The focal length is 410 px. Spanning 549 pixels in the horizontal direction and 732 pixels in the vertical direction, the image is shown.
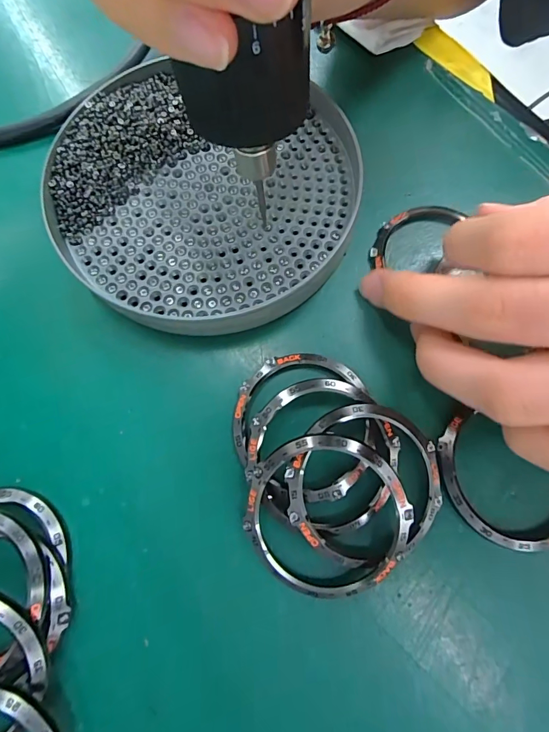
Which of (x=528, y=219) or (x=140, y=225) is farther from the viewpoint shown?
(x=140, y=225)

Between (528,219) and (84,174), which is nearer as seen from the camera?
(528,219)

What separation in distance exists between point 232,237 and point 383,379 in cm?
7.5

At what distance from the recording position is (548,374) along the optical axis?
100 mm

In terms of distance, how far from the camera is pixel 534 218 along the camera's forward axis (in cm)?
9.5

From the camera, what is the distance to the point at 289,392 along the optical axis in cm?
13.4

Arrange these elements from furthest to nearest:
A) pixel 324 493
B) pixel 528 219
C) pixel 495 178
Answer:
1. pixel 495 178
2. pixel 324 493
3. pixel 528 219

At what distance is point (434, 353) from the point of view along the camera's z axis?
12.0 cm

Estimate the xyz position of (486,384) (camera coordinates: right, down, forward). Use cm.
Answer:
(5.6, 0.3, 10.6)

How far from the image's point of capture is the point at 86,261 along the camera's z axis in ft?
0.49

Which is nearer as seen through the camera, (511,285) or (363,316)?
(511,285)

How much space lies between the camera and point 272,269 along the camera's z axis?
0.14 metres

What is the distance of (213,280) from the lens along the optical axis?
0.14 meters

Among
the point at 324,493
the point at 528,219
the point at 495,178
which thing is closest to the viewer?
the point at 528,219

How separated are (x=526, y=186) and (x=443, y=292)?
89 millimetres

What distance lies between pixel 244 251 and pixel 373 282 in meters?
0.05

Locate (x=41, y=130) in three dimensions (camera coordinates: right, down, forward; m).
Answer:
(-0.098, -0.102, 0.167)

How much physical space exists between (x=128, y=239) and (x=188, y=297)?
0.03 m

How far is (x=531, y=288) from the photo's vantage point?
98mm

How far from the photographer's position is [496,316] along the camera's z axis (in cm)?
10.3

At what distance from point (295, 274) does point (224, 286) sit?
26mm

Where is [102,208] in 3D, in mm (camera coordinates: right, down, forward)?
(-65, -61, 151)

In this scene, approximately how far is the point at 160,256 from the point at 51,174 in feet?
0.16
